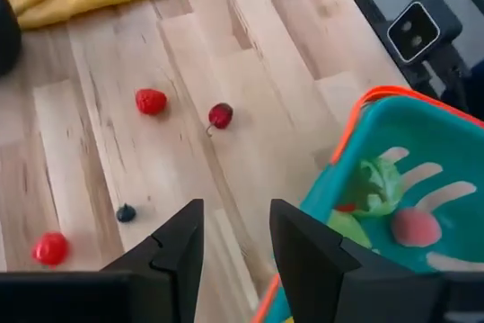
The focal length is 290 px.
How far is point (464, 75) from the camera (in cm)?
26.2
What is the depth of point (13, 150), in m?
0.253
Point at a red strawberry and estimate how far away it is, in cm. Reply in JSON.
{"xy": [151, 98], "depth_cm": 25.7}
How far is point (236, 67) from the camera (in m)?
0.294
